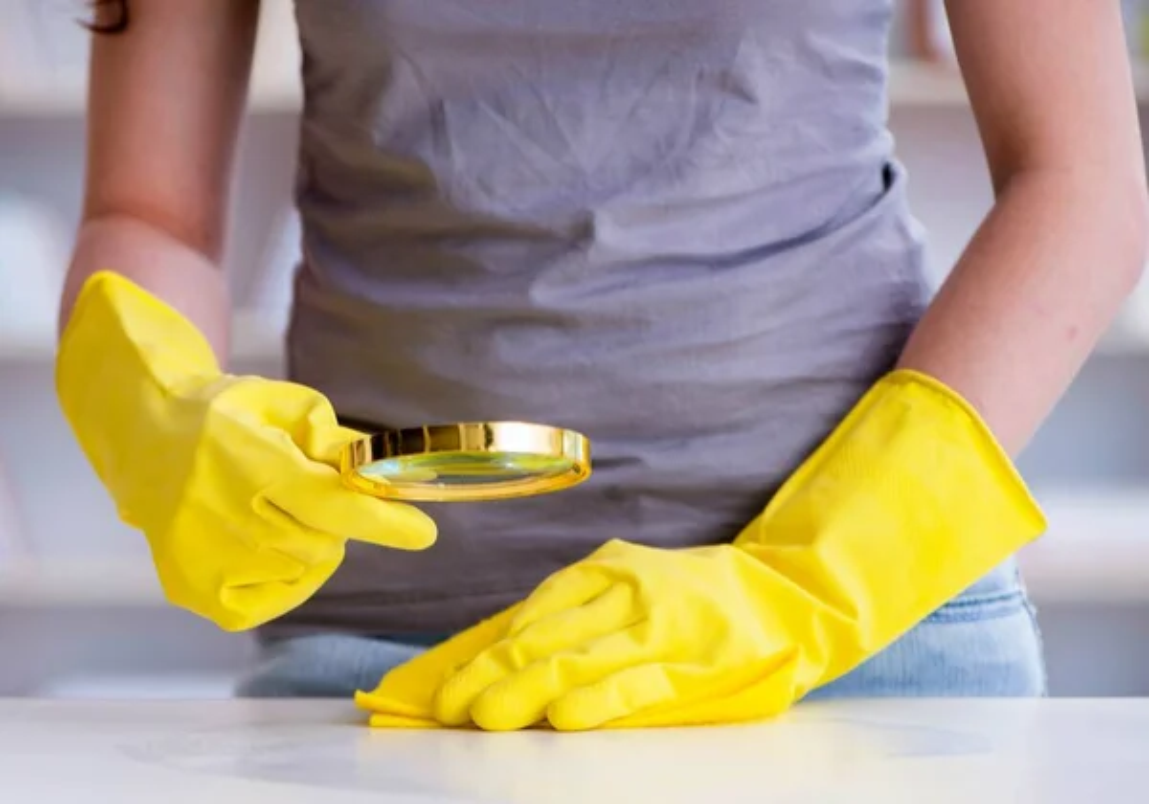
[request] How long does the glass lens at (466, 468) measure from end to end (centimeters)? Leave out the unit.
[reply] 8.8
